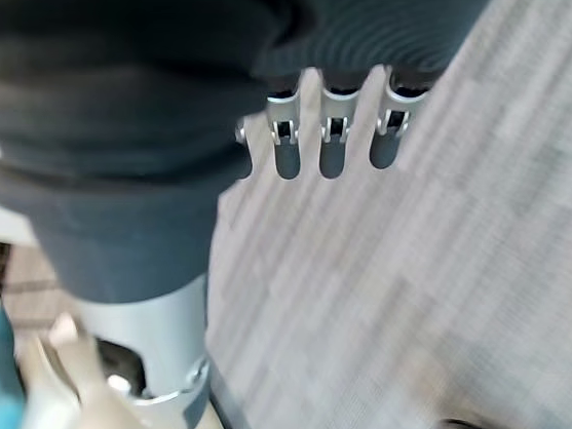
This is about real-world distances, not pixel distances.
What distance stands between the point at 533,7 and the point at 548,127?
0.835 feet

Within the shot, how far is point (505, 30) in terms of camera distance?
687 millimetres

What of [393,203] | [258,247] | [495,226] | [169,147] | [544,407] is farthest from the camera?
[258,247]

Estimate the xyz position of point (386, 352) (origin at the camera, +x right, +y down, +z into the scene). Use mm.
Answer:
(208, 286, 660)

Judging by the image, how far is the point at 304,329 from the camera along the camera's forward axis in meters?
0.808

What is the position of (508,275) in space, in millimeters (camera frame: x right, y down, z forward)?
(381, 106, 569)

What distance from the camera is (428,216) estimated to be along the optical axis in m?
0.681

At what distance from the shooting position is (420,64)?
3.10 inches

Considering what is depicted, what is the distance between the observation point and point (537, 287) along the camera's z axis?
54.1 centimetres

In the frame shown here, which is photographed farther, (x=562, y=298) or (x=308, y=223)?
(x=308, y=223)

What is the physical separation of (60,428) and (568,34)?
1394 millimetres

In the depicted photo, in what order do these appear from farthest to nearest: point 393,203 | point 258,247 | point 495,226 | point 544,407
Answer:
1. point 258,247
2. point 393,203
3. point 495,226
4. point 544,407

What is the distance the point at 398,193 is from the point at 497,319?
1.009ft

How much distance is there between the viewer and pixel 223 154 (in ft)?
0.200

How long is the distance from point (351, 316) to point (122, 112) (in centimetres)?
75.0

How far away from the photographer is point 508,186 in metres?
0.607

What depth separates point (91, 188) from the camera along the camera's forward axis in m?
0.049

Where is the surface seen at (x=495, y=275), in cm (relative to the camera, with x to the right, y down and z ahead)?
(36.6, 10.8, 58.1)

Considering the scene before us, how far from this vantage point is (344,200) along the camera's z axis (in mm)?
833

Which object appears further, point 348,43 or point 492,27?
point 492,27

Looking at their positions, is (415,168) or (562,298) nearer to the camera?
(562,298)

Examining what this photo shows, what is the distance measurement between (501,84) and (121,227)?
0.794 metres

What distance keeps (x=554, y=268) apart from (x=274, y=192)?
689mm
